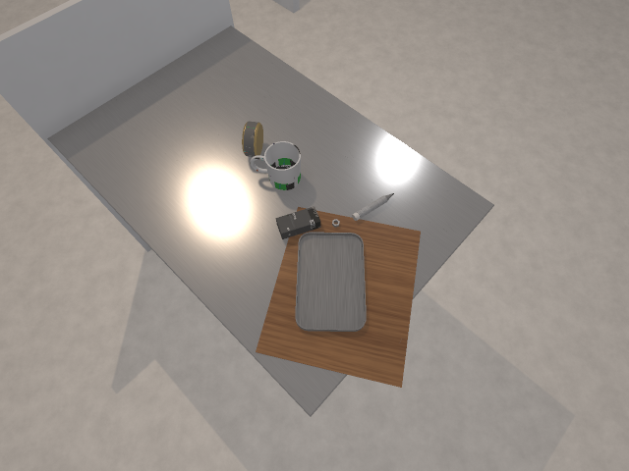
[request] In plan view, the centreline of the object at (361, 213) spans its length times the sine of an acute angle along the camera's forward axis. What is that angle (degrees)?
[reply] 34 deg
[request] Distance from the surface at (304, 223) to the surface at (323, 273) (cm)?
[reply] 12.1 centimeters
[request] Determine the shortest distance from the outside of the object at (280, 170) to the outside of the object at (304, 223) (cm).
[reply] 8.1 centimeters
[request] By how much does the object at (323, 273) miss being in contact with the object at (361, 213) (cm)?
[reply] 3.7 centimeters
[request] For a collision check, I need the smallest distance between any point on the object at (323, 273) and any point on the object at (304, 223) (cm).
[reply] 0.8 centimeters
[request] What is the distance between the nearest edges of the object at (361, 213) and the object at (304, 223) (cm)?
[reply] 7.8 centimeters
